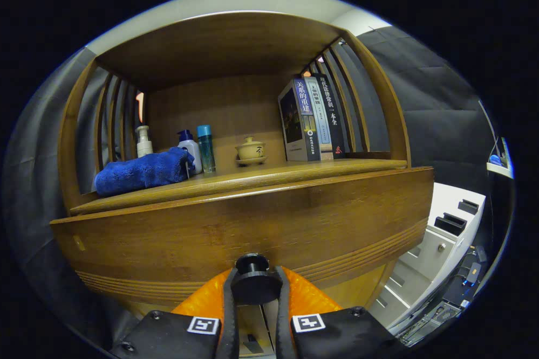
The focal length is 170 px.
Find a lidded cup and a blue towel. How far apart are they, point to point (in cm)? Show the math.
Lidded cup: at (250, 150), depth ≈ 45.3 cm
Blue towel: at (142, 171), depth ≈ 22.9 cm
Offset across the image ≈ 19.0 cm
Depth offset = 45.3 - 22.9 = 22.4 cm
Straight-line distance = √(offset across the image² + depth offset²) = √(19.0² + 22.4²) = 29.4 cm
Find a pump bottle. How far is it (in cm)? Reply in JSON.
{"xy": [143, 141], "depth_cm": 39.4}
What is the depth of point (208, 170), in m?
0.463
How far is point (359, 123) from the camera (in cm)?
29.5
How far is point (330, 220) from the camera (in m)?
0.158
